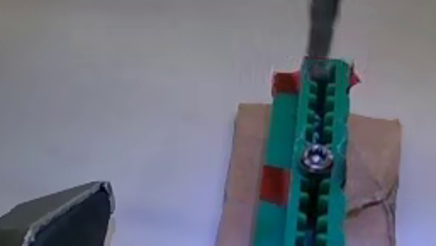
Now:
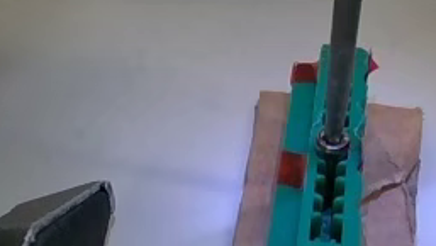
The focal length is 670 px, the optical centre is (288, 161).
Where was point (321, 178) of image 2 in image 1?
[305, 197]
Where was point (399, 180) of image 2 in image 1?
[380, 198]
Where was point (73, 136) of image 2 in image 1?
[51, 154]
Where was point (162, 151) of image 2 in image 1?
[140, 168]
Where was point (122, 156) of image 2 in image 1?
[101, 174]
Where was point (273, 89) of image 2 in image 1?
[252, 101]
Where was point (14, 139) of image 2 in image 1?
out of view
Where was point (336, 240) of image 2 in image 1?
out of view
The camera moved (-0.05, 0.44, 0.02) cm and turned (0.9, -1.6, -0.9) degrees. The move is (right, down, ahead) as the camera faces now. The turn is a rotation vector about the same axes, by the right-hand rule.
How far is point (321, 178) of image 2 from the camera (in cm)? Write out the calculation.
In image 1: (305, 197)
Lens distortion: small
With the camera's turn undone = (305, 197) rotated by (-0.9, 1.6, 0.9) degrees = (323, 208)
Shift in y = 208 - 178 = 30 px
Pixels from centre = 208 - 161 = 47 px
Depth = (focal length * move down - pixels from centre * move ahead) / shift = (670 * 0.44 - 47 * 0.02) / 30 = (294.8 - 0.94) / 30 = 293.86 / 30 = 9.8 cm
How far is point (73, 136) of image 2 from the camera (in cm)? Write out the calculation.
In image 1: (51, 154)
Lens distortion: small
With the camera's turn undone = (51, 154) rotated by (-0.9, 1.6, 0.9) degrees = (72, 161)
Shift in y = 161 - 136 = 25 px
Pixels from centre = 161 - 161 = 0 px
Depth = (focal length * move down - pixels from centre * move ahead) / shift = (670 * 0.44 - 0 * 0.02) / 25 = (294.8 - 0) / 25 = 294.8 / 25 = 11.8 cm
